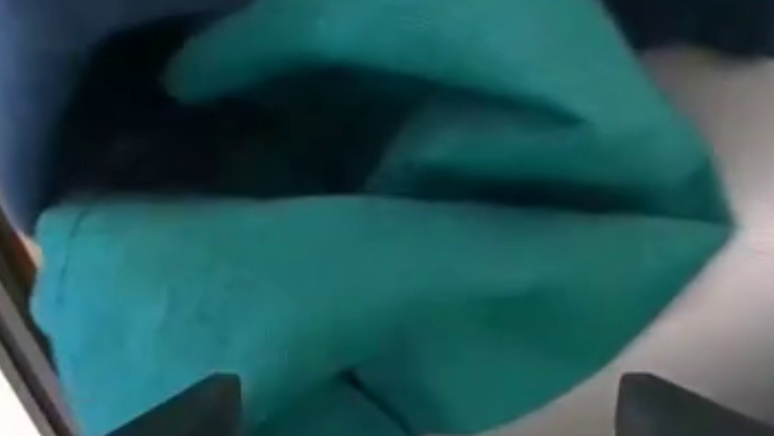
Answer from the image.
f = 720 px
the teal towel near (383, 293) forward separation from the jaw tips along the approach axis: 3.9 centimeters
